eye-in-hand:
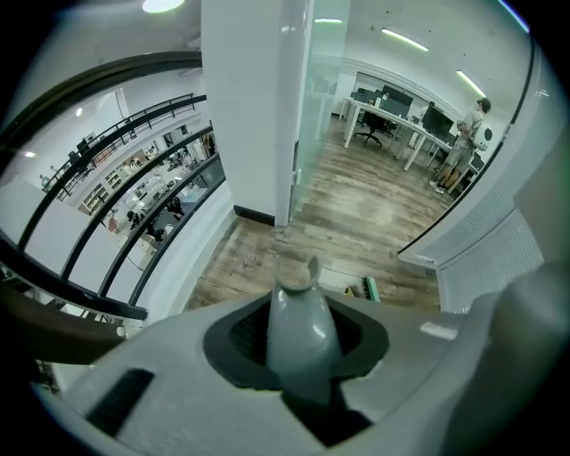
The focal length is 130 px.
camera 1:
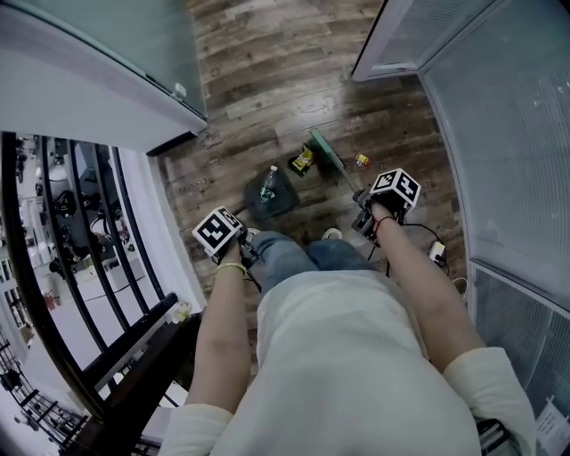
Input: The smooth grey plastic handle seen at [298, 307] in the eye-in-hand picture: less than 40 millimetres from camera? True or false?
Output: False
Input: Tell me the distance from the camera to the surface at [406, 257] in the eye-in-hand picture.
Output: 829 millimetres
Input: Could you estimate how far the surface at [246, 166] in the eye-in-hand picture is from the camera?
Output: 649 millimetres
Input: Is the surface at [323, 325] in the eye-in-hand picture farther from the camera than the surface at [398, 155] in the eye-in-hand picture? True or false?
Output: False
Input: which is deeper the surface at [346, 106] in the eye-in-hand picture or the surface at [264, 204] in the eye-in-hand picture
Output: The surface at [346, 106] in the eye-in-hand picture
